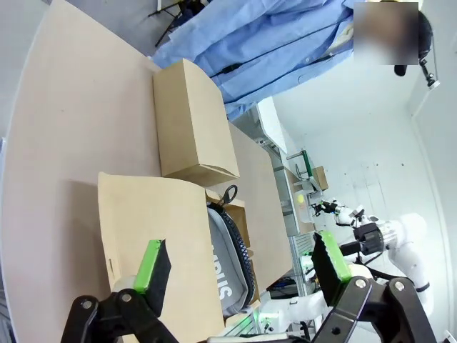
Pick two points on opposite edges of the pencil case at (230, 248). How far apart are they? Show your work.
Actual span ≈ 21.5 cm
Edge pixels: (222, 198), (240, 310)
Apparent span = √((240 - 222)² + (310 - 198)²) = 113 px
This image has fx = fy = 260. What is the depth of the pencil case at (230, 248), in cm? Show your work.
Depth = focal length × actual span / apparent span = 260 × 21.5 / 113 = 49.5 cm
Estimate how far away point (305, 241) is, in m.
2.429
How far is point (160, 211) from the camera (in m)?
0.343
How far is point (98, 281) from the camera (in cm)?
29.4
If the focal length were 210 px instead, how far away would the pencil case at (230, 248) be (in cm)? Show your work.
Depth = focal length × actual span / apparent span = 210 × 21.5 / 113 = 40.0 cm
